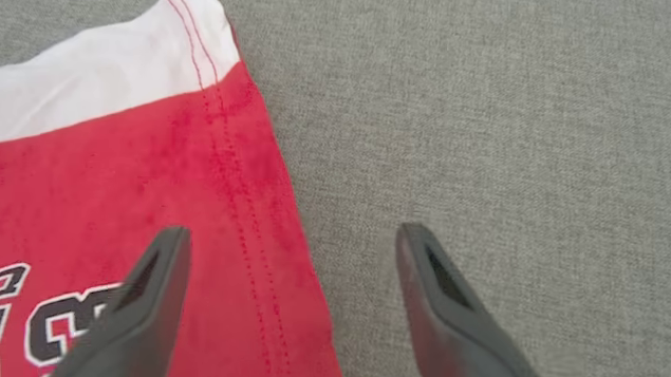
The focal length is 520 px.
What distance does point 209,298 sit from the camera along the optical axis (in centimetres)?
13.9

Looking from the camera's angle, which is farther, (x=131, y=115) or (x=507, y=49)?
(x=507, y=49)

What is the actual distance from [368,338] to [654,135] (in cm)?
11.8

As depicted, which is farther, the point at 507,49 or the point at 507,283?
the point at 507,49

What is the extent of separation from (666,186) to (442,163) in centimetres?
7.1

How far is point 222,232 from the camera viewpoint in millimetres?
148

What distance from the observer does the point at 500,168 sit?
6.58 inches

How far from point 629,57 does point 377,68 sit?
91 millimetres

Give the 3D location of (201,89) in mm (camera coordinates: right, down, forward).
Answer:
(-43, -32, 167)

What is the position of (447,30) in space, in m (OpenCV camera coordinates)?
(0.041, -0.057, 0.195)

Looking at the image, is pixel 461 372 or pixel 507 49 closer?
pixel 461 372

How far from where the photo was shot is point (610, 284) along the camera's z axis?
0.496 ft

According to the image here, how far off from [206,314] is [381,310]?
49 millimetres

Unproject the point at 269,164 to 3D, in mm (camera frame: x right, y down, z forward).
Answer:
(-20, -7, 161)

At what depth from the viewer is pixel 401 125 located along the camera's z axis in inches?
6.84

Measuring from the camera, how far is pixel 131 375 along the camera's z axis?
7.5 centimetres

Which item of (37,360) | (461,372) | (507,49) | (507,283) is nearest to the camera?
(461,372)

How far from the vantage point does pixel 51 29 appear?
0.191m

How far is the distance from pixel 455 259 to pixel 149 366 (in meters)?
0.098

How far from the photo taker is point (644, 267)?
0.154m

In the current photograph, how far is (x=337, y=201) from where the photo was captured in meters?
0.160

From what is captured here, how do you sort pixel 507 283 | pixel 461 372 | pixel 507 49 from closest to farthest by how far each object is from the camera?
pixel 461 372 < pixel 507 283 < pixel 507 49

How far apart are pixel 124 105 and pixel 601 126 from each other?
0.513 feet
